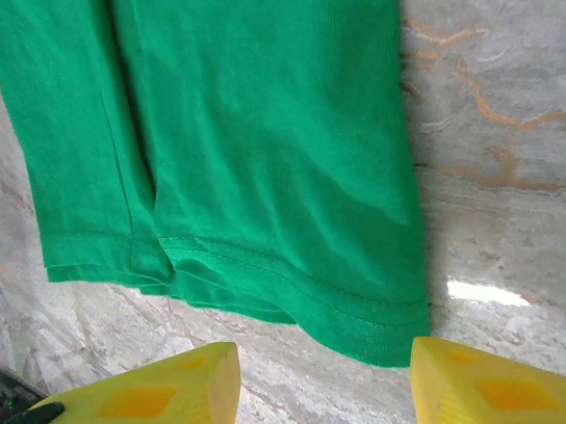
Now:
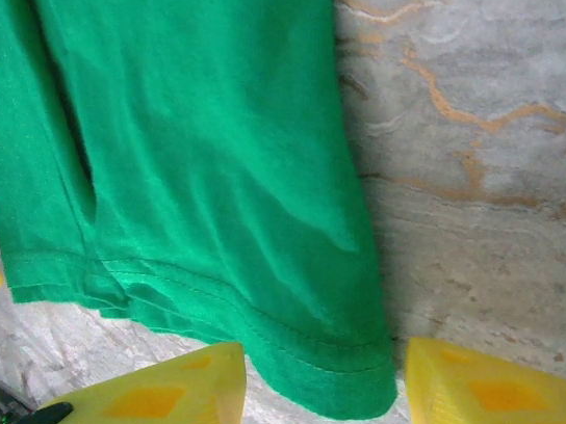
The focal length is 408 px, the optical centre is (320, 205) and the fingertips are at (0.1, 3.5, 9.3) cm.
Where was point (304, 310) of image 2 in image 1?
[358, 275]
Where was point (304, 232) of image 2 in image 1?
[361, 209]
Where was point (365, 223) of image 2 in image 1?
[416, 203]
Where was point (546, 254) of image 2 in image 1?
[563, 229]
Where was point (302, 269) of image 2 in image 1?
[357, 241]
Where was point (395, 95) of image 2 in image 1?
[446, 100]
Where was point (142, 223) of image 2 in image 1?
[200, 204]
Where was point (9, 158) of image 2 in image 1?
[60, 145]
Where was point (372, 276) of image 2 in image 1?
[419, 247]
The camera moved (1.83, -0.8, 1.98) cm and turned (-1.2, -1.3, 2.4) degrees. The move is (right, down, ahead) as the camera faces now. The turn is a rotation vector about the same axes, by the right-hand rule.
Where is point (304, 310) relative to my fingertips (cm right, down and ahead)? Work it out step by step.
In image 1: (358, 275)
Lens distortion: small
With the camera's turn undone = (358, 275) rotated by (1.2, 1.3, -2.4) degrees = (370, 265)
Disparity in x = 370 - 304 = 66 px
Pixels from centre = 370 - 320 = 50 px
Depth = (focal length × move right - pixels from centre × move ahead) / disparity = (408 × 1.83 - 50 × 1.98) / 66 = (746.64 - 99) / 66 = 647.64 / 66 = 9.8 cm
Right of the camera = (x - centre x) × depth / focal length = (304 - 320) × 9.8 / 408 = -0.4 cm
Down from the camera = (y - centre y) × depth / focal length = (310 - 205) × 9.8 / 408 = 2.5 cm
From the fingertips = (right, down, depth) - fingertips = (-0.4, 2.5, 9.8) - (0.1, 3.5, 9.3) = (-0.5, -1.0, 0.5) cm
Is that point where the fingertips would close? maybe
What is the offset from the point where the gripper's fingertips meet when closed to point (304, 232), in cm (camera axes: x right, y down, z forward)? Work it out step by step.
In image 1: (361, 209)
Lens distortion: small
With the camera's turn undone = (361, 209) rotated by (1.2, 1.3, -2.4) degrees = (370, 199)
Disparity in x = 370 - 304 = 66 px
Pixels from centre = 370 - 320 = 50 px
Depth = (focal length × move right - pixels from centre × move ahead) / disparity = (408 × 1.83 - 50 × 1.98) / 66 = (746.64 - 99) / 66 = 647.64 / 66 = 9.8 cm
Right of the camera = (x - centre x) × depth / focal length = (304 - 320) × 9.8 / 408 = -0.4 cm
Down from the camera = (y - centre y) × depth / focal length = (232 - 205) × 9.8 / 408 = 0.6 cm
From the fingertips = (right, down, depth) - fingertips = (-0.4, 0.6, 9.8) - (0.1, 3.5, 9.3) = (-0.5, -2.9, 0.5) cm
Is that point where the fingertips would close? no
